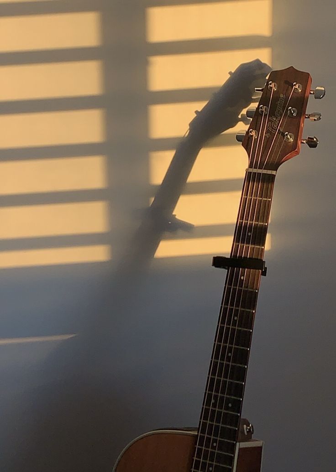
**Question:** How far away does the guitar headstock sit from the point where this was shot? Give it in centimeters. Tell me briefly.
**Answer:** About 107.2 centimetres from the camera.

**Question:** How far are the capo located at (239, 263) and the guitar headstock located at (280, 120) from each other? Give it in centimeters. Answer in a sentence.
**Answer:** It comes to 20.6 centimetres.

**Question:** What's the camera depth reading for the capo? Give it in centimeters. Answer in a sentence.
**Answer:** The depth is 106.9 centimetres.

